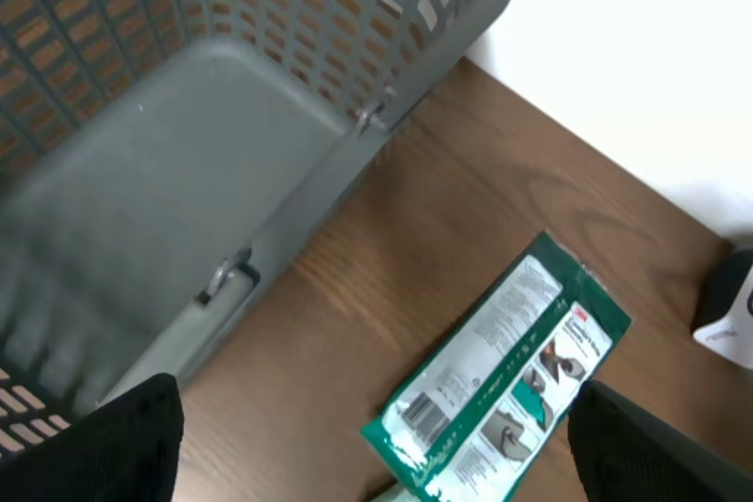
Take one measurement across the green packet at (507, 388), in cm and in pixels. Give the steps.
Real size ~ 13.1 cm
Opposite edges: (450, 338), (553, 428)
Apparent size = sqrt((553 - 450)**2 + (428 - 338)**2) = 137 px
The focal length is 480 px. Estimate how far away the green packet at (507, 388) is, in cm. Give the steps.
Depth = focal length * real size / apparent size = 480 * 13.1 / 137 = 45.9 cm
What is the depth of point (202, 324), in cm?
18.5
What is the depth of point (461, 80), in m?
0.591
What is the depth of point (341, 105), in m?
0.509
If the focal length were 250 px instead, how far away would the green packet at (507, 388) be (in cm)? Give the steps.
Depth = focal length * real size / apparent size = 250 * 13.1 / 137 = 23.9 cm
